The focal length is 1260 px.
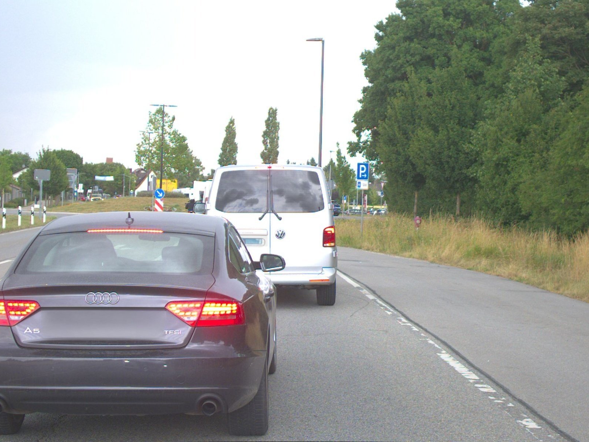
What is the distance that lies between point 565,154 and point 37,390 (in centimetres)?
3273

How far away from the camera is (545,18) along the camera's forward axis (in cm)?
5094

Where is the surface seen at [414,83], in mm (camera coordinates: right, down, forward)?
(6626, -7557, 69608)

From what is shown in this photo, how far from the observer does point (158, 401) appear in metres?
6.91

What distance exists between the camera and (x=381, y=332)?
46.8 feet

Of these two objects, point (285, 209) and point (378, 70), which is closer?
point (285, 209)

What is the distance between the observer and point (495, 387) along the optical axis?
33.6 feet

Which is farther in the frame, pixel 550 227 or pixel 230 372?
pixel 550 227

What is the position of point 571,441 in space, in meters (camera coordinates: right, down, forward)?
(1.76, 1.39, 8.04)

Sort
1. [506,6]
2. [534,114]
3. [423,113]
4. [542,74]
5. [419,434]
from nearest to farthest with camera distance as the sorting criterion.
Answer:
[419,434] → [534,114] → [542,74] → [423,113] → [506,6]

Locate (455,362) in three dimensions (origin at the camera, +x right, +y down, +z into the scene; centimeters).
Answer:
(150, 131, 1176)

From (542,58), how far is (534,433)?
38.1 m

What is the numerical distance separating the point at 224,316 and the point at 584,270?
18.4m

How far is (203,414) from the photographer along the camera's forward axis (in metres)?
7.01

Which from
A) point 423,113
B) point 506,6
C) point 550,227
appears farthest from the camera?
point 506,6

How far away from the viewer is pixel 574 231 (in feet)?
112

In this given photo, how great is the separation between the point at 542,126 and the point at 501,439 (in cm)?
3480

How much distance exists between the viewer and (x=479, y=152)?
52.5 m

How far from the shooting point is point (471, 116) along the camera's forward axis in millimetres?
51263

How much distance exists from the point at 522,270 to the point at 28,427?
825 inches

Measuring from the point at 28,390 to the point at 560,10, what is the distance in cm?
4626

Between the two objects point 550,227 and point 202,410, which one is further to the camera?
point 550,227

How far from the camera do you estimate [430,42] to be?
69.5m
